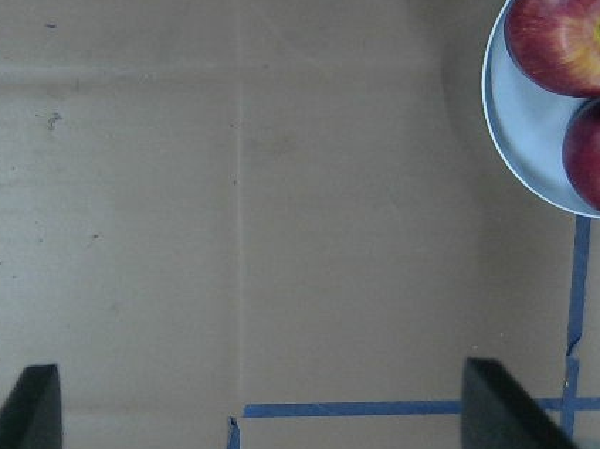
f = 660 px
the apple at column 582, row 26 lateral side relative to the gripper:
Right
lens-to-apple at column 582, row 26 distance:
13.9 inches
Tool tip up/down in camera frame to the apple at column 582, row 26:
Up
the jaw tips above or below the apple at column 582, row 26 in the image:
Below
